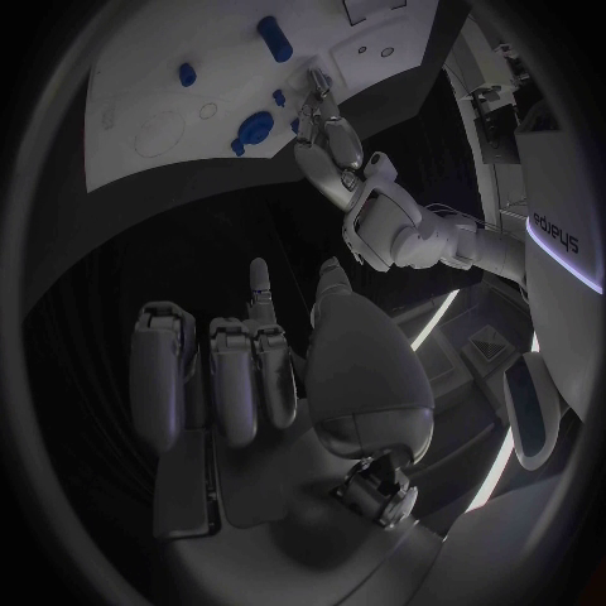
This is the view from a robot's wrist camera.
farther from camera (the spot at pixel (196, 191) vs the spot at pixel (441, 346)) = The spot at pixel (441, 346)
farther from camera (the spot at pixel (275, 155) vs the spot at pixel (167, 206)) = The spot at pixel (275, 155)
farther from camera (the spot at pixel (265, 178) vs the spot at pixel (292, 131)) = The spot at pixel (265, 178)
distance camera to the spot at pixel (176, 182) = 222mm
direct distance the spot at pixel (167, 206)–the spot at pixel (275, 155) = 281mm
